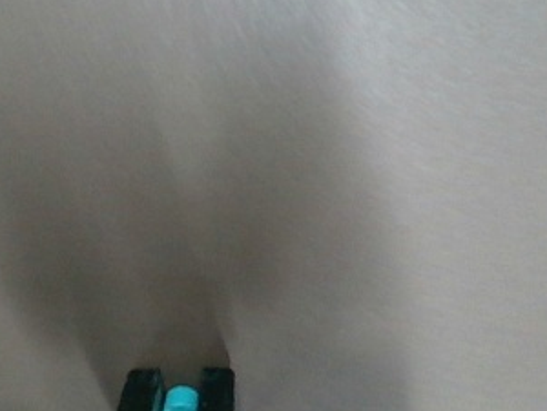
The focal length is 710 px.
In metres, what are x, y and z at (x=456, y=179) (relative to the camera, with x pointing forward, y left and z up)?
(0.155, -0.039, 0.006)

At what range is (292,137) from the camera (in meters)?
0.15

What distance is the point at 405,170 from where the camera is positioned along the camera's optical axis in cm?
15.4

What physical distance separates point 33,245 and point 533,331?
112mm

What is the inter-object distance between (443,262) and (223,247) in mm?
48

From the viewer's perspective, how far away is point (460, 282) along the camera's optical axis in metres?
0.16

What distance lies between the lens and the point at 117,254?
0.15m

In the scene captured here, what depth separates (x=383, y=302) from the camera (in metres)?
0.16

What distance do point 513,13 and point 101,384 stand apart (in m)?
0.12

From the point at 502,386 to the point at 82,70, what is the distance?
116 mm

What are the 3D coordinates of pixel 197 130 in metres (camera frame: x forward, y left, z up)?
(0.150, 0.016, 0.016)

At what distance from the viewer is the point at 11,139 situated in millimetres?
148

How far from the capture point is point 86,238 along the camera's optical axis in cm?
15.3

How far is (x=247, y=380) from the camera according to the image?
162mm

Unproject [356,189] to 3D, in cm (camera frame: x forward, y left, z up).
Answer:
(15.5, -1.8, 0.4)

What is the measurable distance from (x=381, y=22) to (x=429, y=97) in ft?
0.06

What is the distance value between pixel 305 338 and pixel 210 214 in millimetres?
35

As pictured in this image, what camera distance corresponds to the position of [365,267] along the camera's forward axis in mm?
158
